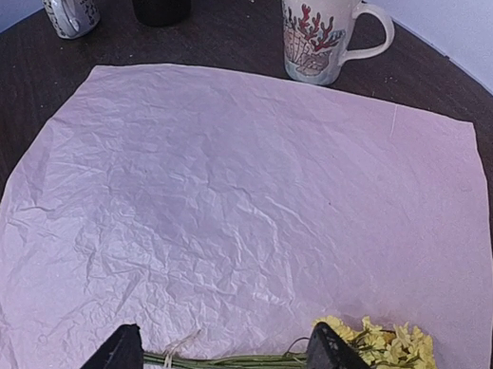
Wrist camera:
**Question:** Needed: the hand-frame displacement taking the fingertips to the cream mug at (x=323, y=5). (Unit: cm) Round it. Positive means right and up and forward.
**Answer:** 10, 12, 26

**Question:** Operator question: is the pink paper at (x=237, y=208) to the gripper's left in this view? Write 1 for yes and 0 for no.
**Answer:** 0

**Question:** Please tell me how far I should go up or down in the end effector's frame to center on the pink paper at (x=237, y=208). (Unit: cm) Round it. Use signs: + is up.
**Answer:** -7

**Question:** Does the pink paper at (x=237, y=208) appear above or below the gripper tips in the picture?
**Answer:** above

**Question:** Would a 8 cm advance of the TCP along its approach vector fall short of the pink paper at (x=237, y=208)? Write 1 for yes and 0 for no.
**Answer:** 1

